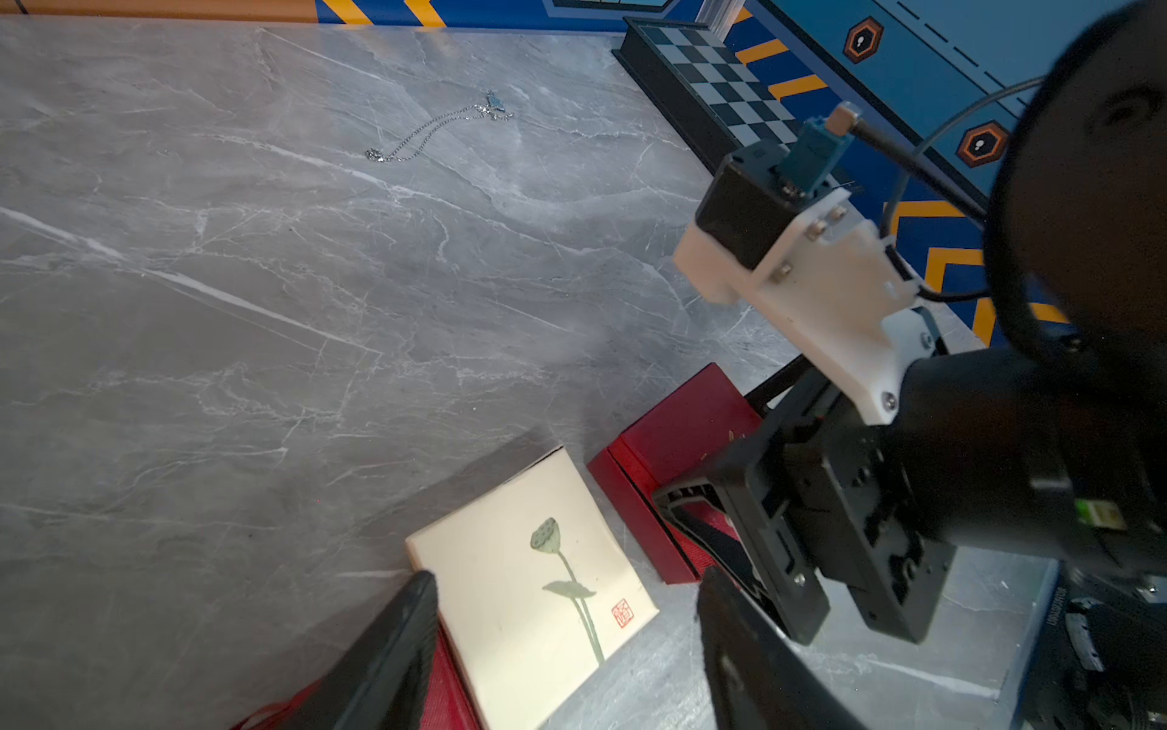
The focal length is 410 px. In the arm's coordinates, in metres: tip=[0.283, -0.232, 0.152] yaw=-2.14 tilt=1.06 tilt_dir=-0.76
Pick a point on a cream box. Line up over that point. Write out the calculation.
Cream box: at (506, 589)
Where the gripper would land: (497, 610)
Offset right in the picture ≈ 0.004 m
Offset up in the picture ≈ 0.007 m
Picture right, in the arm's axes = (cos(yaw), sin(yaw)) = (cos(-2.14), sin(-2.14)) = (-0.539, -0.842)
Picture up, in the arm's axes = (-sin(yaw), cos(yaw)) = (0.842, -0.539)
Move = offset right × picture right + offset up × picture up = 0.004 × (-0.539, -0.842) + 0.007 × (0.842, -0.539) = (0.004, -0.007) m
Target = tip + move = (0.283, -0.232) + (0.004, -0.007) = (0.287, -0.239) m
Length of the move = √(0.004² + (-0.007)²) = 0.008 m
Lined up before the move (within 0.02 m)? 0.008 < 0.02, so yes
